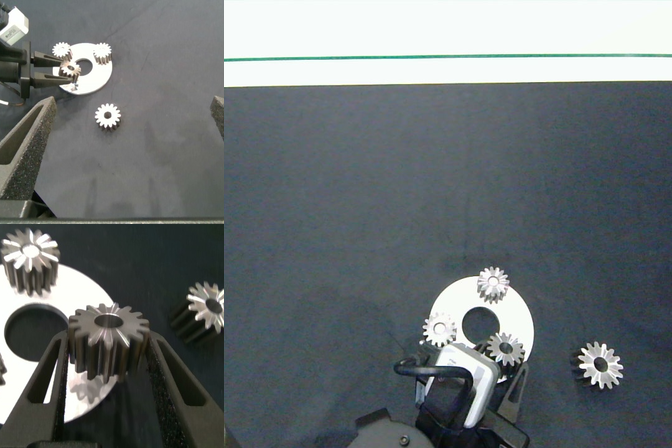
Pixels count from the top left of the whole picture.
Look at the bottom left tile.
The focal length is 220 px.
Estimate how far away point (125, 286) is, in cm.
20.9
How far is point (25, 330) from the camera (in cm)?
16.9
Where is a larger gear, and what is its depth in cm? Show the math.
Location: (207, 310)
Edge pixels: (189, 294), (218, 334)
Apparent size = sqrt((218 - 189)^2 + (334 - 294)^2) = 49 px
Actual size ≈ 3.9 cm
Depth = focal length * actual size / apparent size = 220 * 3.9 / 49 = 17.5 cm
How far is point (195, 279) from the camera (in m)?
0.23
